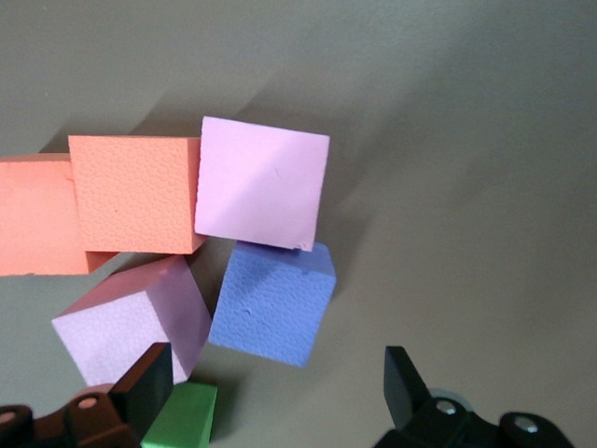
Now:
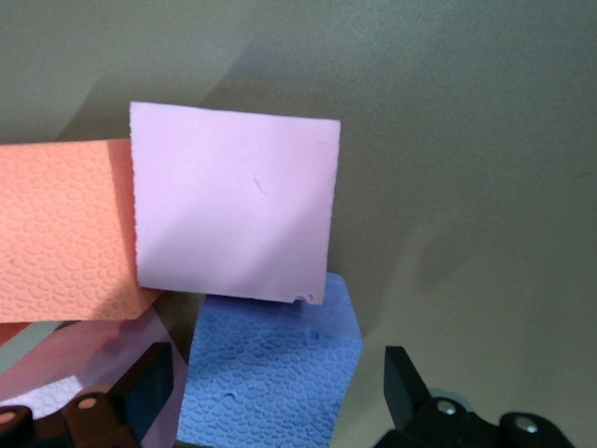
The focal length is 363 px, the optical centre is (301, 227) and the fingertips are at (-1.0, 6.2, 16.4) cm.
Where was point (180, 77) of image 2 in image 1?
[222, 95]
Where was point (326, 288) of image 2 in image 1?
[315, 245]
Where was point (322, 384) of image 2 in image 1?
[308, 306]
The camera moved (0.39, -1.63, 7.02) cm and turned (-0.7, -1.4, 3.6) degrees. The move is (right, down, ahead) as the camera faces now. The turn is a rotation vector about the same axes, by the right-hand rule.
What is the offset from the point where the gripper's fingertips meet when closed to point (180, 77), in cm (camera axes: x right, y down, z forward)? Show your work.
Match in image 1: (222, 95)
Lens distortion: small
Corrected for the turn = (222, 95) rotated by (0.7, 1.4, -3.6) degrees = (223, 96)
Parallax in x = 223 − 180 = 43 px
Pixels from centre = 223 − 301 = -78 px
Depth = (focal length × move right − pixels from centre × move ahead) / parallax = (363 × 0.39 − (-78) × 7.02) / 43 = (141.57 − (-547.56)) / 43 = 689.13 / 43 = 16.0 cm
Right of the camera = (x − centre x) × depth / focal length = (180 − 301) × 16.0 / 363 = -5.3 cm
Down from the camera = (y − centre y) × depth / focal length = (77 − 227) × 16.0 / 363 = -6.6 cm
From the fingertips = (right, down, depth) − fingertips = (-5.3, -6.6, 16.0) − (-1.0, 6.2, 16.4) = (-4.3, -12.8, -0.4) cm
Would the fingertips close on that exact spot? no
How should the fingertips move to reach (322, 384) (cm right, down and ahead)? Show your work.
Match in image 1: (308, 306)
Lens distortion: small
Corrected for the turn = (308, 306) rotated by (0.7, 1.4, -3.6) degrees = (322, 301)
Parallax in y = 301 − 384 = -83 px
Pixels from centre = 301 − 227 = 74 px
Depth = (focal length × move down − pixels from centre × move ahead) / parallax = (363 × (-1.63) − 74 × 7.02) / (-83) = (-591.69 − 519.48) / (-83) = -1111.17 / (-83) = 13.4 cm
Right of the camera = (x − centre x) × depth / focal length = (322 − 301) × 13.4 / 363 = 0.8 cm
Down from the camera = (y − centre y) × depth / focal length = (384 − 227) × 13.4 / 363 = 5.8 cm
From the fingertips = (right, down, depth) − fingertips = (0.8, 5.8, 13.4) − (-1.0, 6.2, 16.4) = (1.8, -0.4, -3.0) cm
Would the fingertips close on that exact spot? maybe
